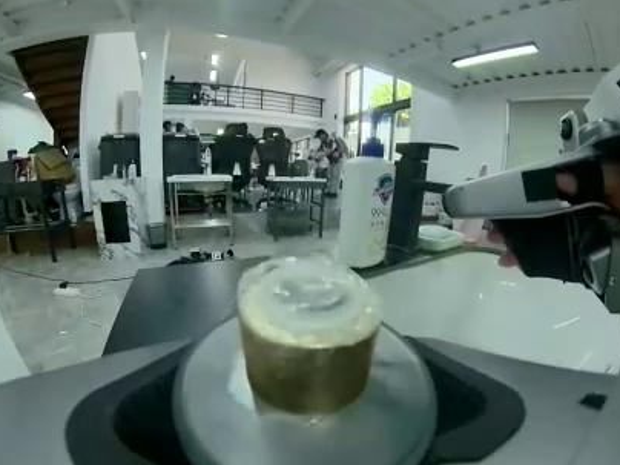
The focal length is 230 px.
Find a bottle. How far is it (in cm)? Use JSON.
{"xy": [366, 203], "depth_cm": 30.7}
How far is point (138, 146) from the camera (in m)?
2.525
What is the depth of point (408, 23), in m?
2.468
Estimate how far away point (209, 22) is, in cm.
236.8
